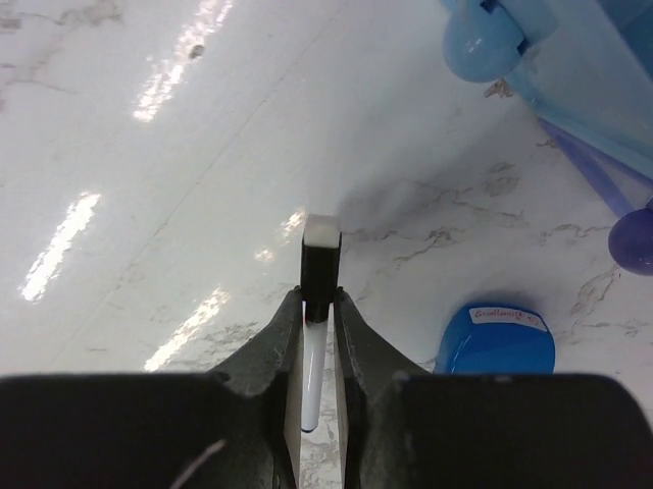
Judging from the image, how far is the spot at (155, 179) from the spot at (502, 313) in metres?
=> Around 0.150 m.
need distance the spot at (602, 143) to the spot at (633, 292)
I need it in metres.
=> Around 0.103 m.
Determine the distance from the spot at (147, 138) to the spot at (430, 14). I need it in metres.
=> Around 0.109 m.
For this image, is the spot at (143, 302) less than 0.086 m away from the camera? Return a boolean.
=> False
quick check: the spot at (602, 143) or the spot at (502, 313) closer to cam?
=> The spot at (602, 143).
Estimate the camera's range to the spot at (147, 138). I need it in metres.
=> Around 0.151 m.
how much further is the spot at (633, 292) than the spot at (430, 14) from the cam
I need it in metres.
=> Around 0.039 m.
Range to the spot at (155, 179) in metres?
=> Around 0.159 m.
